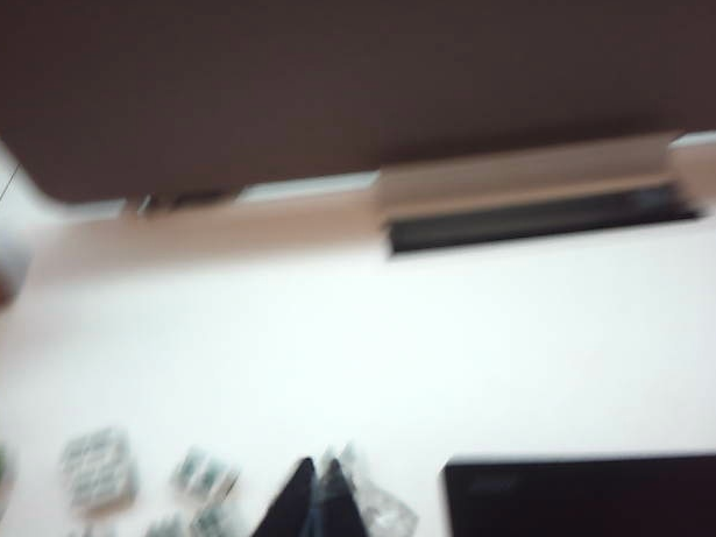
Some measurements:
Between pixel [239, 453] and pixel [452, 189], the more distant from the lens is pixel [452, 189].
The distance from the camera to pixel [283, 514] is 8.1 cm.
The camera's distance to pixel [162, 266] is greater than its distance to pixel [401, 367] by 13.1 cm.
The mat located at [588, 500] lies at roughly 41.5 cm from the camera.
